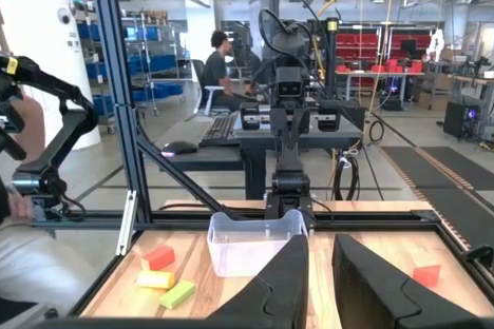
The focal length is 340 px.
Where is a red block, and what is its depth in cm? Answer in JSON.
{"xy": [158, 257], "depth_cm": 68.4}
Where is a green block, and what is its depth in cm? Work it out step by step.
Position in the image: (182, 290)
Edges: (164, 306), (191, 283)
Apparent size = √((191 − 164)² + (306 − 283)²) = 35 px
True size ≈ 6.0 cm
Distance = focal length × true size ÷ apparent size = 340 × 6.0 ÷ 35 = 58.3 cm
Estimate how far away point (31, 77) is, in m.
0.701
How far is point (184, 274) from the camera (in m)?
0.676
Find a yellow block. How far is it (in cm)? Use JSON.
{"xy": [158, 279], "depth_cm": 63.1}
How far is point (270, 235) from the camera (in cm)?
79.1
